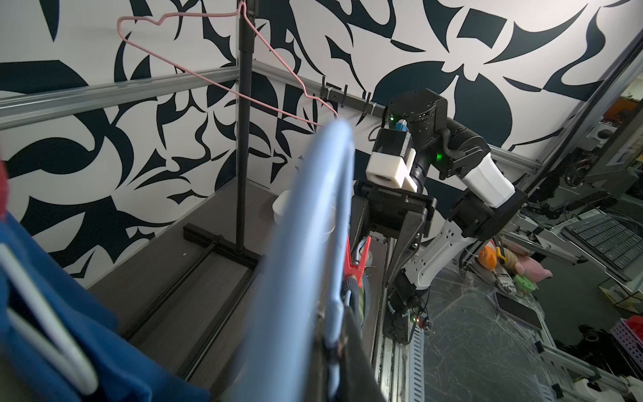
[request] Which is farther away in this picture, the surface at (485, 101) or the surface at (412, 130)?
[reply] the surface at (485, 101)
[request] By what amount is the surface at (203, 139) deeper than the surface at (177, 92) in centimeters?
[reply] 14.6 cm
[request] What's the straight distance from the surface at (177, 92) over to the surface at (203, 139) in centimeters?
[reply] 16.9 cm
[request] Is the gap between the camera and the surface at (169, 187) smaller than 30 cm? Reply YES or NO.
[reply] NO
